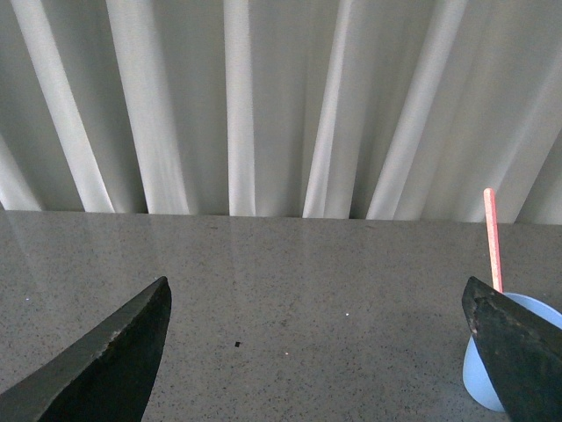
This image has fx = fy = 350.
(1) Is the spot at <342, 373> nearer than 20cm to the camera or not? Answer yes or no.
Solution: no
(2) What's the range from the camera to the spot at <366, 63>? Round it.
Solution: 48cm
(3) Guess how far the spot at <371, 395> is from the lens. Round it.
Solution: 36cm
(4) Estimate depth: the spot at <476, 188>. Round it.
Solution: 63cm
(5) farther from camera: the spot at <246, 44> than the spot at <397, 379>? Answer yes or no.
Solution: yes
